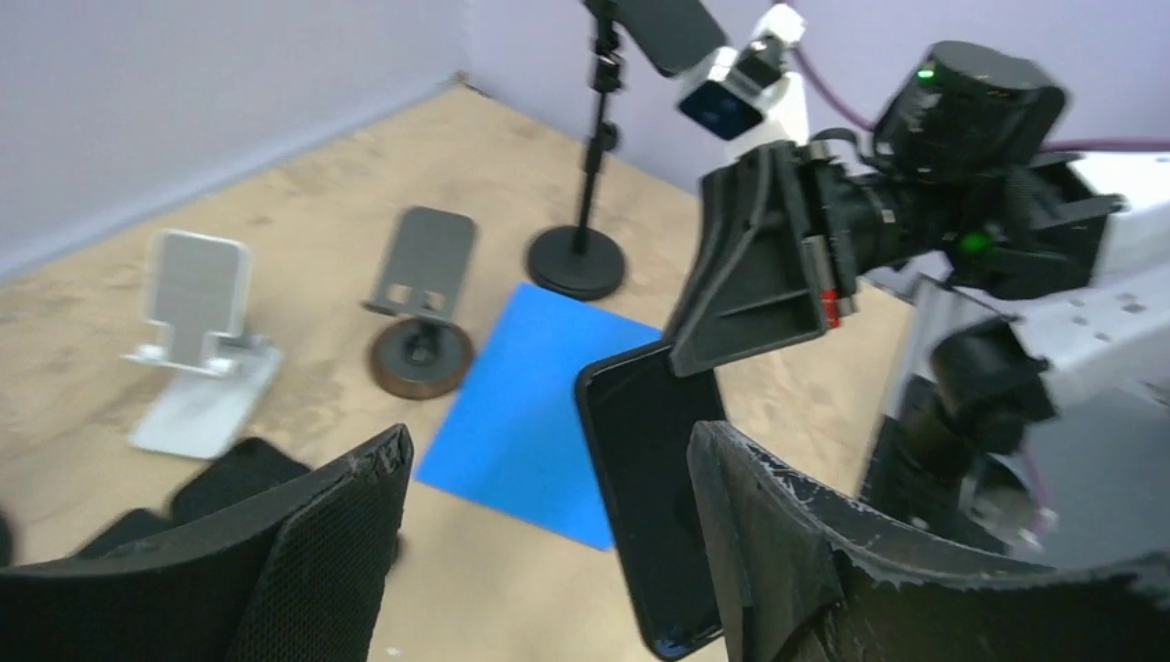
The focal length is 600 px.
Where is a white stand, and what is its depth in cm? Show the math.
Position in the image: (204, 345)
Edges: (180, 454), (233, 242)
Apparent size = √((233 - 180)² + (454 - 242)²) = 219 px
True size ≈ 15.8 cm
Distance = focal length × true size / apparent size = 600 × 15.8 / 219 = 43.3 cm
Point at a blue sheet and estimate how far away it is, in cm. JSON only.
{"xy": [505, 458], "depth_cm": 47.1}
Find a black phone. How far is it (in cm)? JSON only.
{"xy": [643, 406], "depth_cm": 28.1}
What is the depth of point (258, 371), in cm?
47.8
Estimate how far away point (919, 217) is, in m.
0.330
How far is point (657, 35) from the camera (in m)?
0.430
